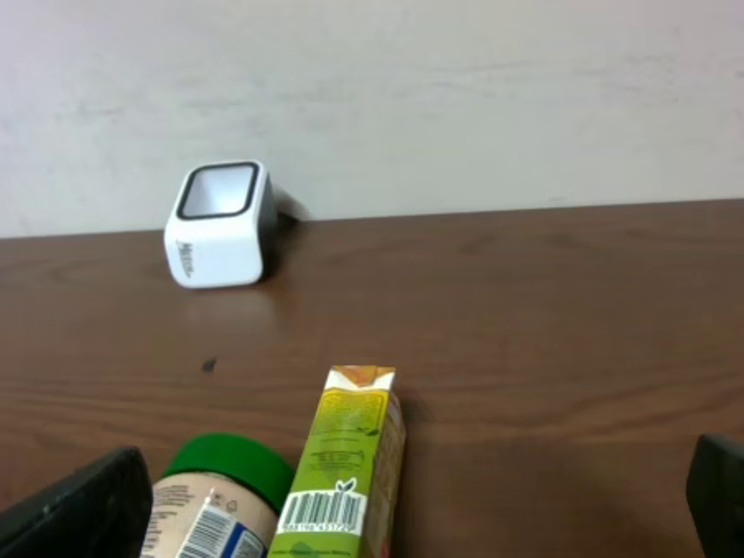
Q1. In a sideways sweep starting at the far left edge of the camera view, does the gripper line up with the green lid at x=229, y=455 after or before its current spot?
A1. Before

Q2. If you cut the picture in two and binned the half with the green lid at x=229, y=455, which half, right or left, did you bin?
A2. Left

